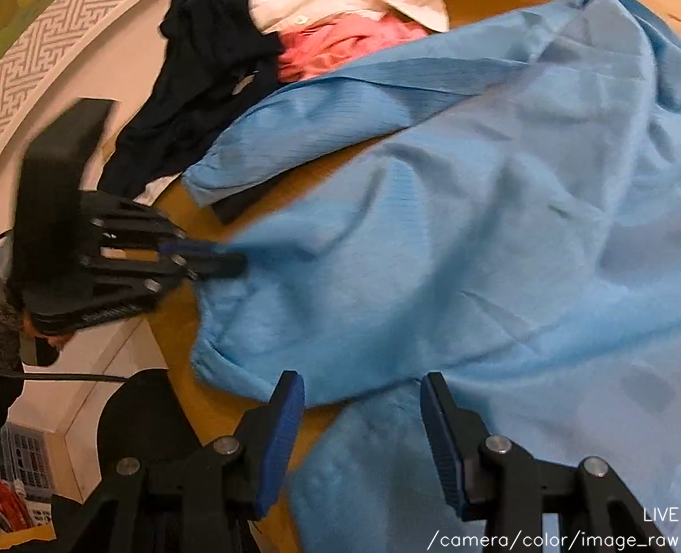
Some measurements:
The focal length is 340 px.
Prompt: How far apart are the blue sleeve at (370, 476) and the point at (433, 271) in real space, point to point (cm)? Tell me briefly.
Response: approx 10.5 centimeters

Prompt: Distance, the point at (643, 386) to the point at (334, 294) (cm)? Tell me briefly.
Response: Roughly 15.9 centimeters.

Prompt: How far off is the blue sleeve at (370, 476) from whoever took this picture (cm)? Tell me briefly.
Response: Maybe 13.9 centimeters.

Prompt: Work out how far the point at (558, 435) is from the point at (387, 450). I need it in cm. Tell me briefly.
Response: I get 7.7 centimeters.

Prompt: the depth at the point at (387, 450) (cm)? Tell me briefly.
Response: 14.2 centimeters from the camera.

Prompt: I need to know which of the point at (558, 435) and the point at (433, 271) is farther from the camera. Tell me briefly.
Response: It's the point at (433, 271).

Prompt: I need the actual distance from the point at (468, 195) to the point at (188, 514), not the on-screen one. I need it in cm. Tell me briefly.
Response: My estimate is 18.6 centimeters.

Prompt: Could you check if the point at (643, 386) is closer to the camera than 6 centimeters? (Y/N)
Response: N.

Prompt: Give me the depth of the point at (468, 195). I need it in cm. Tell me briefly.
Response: Somewhere near 17.8 centimeters.

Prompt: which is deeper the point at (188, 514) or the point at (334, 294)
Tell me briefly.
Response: The point at (334, 294).

